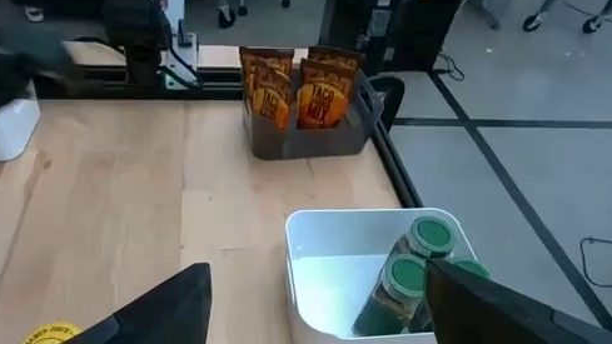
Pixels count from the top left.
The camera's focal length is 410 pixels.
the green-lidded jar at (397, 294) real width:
0.037 m.
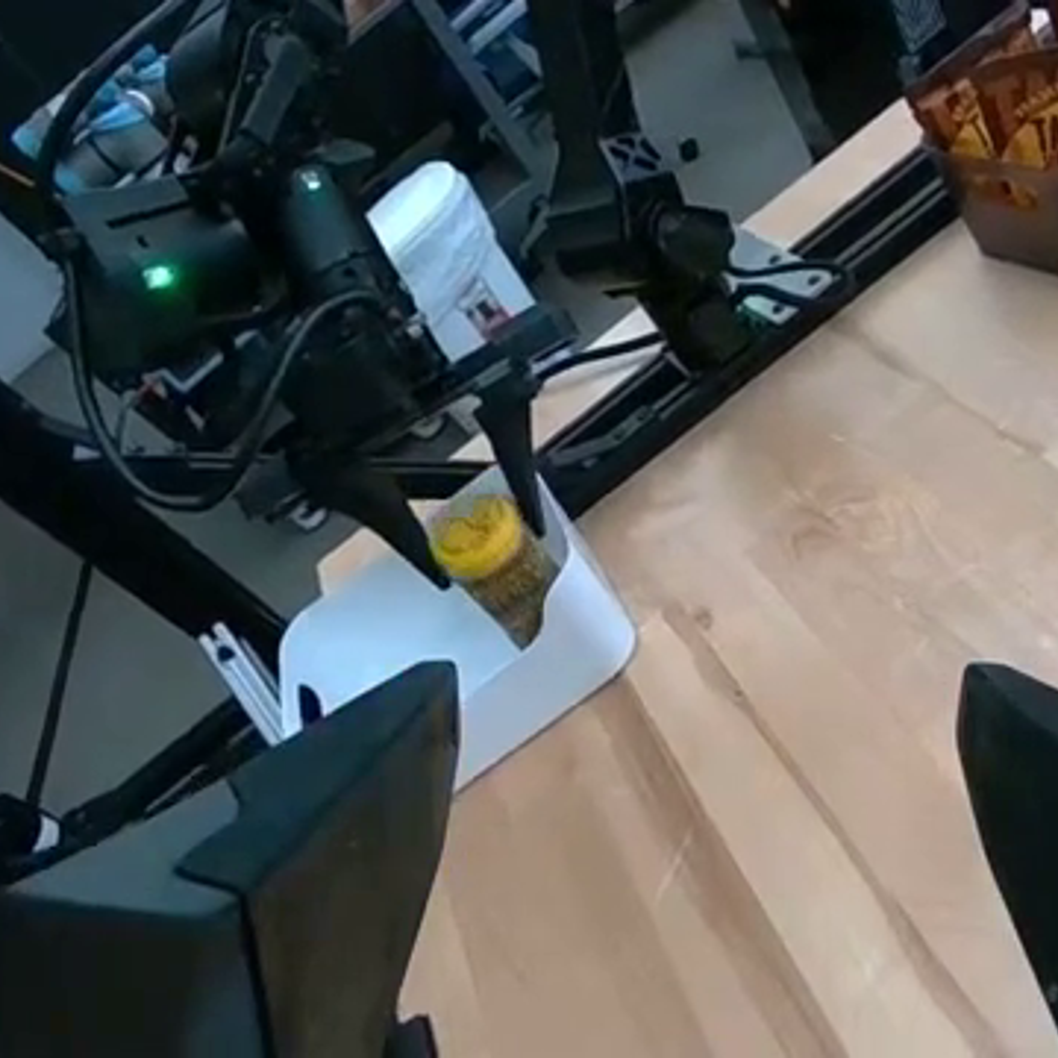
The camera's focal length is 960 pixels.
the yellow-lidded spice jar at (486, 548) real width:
0.042 m.
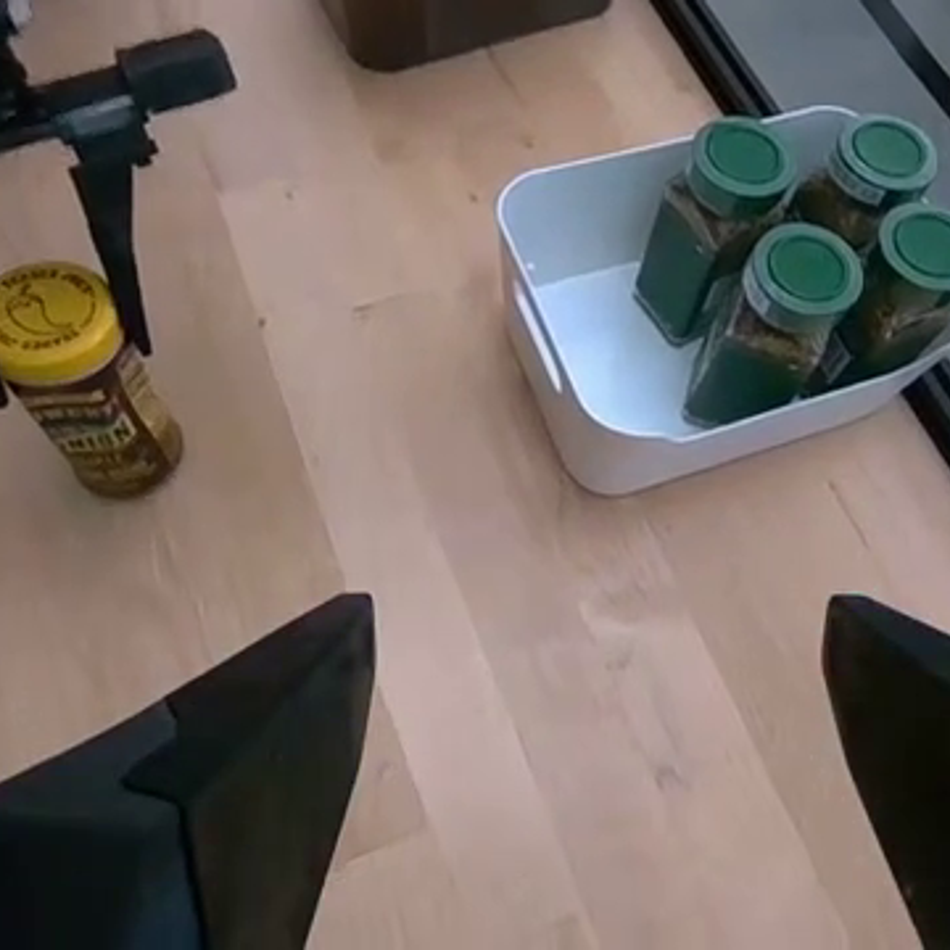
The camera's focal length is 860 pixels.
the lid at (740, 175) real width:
0.044 m.
